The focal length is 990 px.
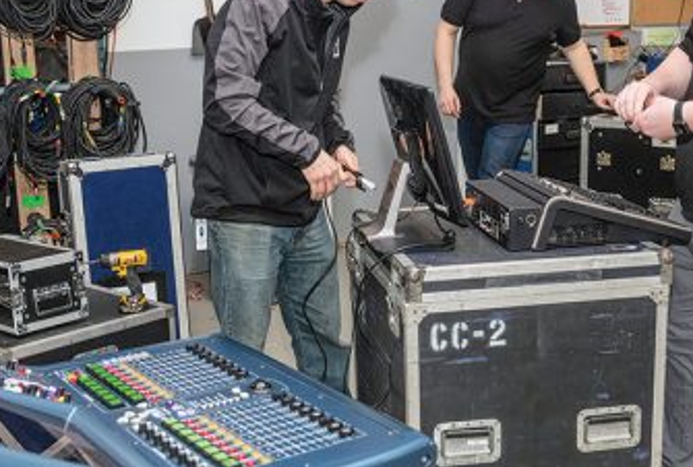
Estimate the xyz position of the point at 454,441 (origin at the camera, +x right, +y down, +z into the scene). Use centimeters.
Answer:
(25, 48, 228)

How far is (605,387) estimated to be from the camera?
2.30 m

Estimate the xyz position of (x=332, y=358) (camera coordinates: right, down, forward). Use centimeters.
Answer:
(-4, 36, 286)

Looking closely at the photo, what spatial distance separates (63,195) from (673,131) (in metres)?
2.44

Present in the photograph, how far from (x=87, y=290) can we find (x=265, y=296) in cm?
58

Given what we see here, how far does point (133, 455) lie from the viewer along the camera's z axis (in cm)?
123

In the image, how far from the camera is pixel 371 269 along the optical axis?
2.50 metres

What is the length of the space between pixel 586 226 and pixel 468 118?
243 cm

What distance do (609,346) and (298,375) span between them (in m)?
1.00

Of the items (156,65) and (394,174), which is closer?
(394,174)

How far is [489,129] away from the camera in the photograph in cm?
460

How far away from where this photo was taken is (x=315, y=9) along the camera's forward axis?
251cm

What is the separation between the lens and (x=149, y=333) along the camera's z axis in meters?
2.70

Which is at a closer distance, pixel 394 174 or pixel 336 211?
pixel 394 174

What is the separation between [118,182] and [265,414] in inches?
103

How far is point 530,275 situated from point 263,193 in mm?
728

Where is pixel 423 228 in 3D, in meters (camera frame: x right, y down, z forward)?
(0.20, -0.01, 2.56)

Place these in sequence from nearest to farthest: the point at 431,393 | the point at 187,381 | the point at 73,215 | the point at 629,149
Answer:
the point at 187,381 → the point at 431,393 → the point at 73,215 → the point at 629,149

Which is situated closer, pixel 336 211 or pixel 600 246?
pixel 600 246

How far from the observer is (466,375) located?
7.35ft

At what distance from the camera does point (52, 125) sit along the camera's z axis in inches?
174

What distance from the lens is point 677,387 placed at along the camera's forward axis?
264cm

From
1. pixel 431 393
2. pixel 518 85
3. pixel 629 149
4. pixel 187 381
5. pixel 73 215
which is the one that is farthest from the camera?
pixel 629 149
